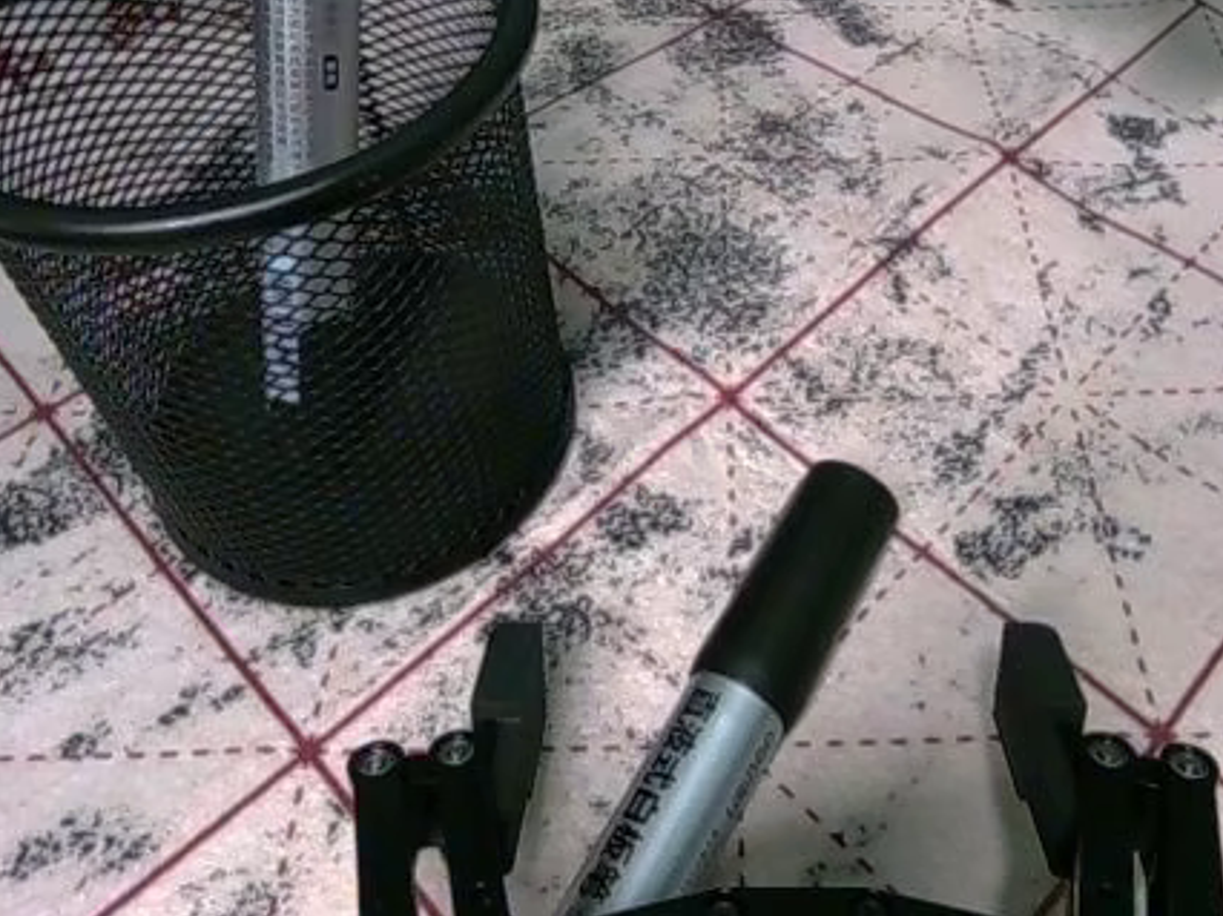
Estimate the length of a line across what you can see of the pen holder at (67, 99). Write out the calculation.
True size ≈ 7.3 cm
Edge pixels: (2, 265), (537, 217)
Size in pixels = √((537 - 2)² + (265 - 217)²) = 537 px
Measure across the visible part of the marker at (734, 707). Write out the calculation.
True size ≈ 1.6 cm
Edge pixels: (689, 683), (782, 733)
Size in pixels = √((782 - 689)² + (733 - 683)²) = 106 px
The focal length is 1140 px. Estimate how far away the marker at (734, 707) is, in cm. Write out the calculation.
Distance from the camera = focal length · true size / size in pixels = 1140 · 1.6 / 106 = 17.2 cm
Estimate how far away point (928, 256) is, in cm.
25.6
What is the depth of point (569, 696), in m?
0.189
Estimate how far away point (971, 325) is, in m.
0.242
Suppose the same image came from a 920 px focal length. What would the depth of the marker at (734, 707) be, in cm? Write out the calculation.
Distance from the camera = focal length · true size / size in pixels = 920 · 1.6 / 106 = 13.9 cm
